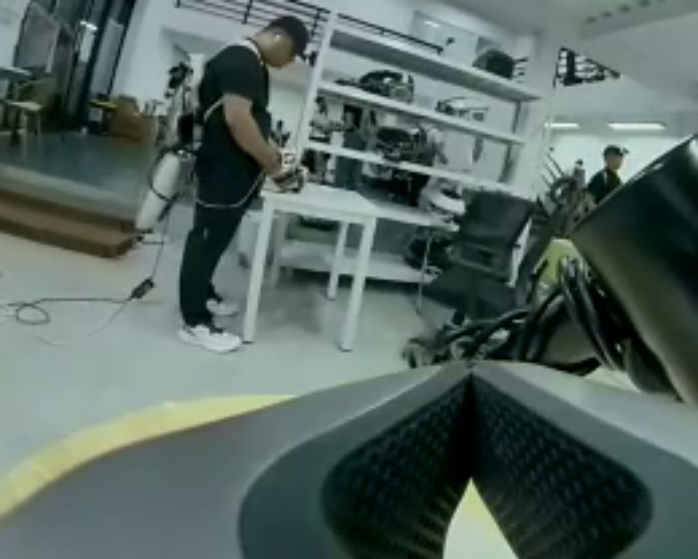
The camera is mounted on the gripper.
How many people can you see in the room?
Two
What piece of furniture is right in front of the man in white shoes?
A white table
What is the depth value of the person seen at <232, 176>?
6 feet
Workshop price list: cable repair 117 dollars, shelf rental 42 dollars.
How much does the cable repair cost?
117 dollars
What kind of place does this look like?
An indoor workshop or lab
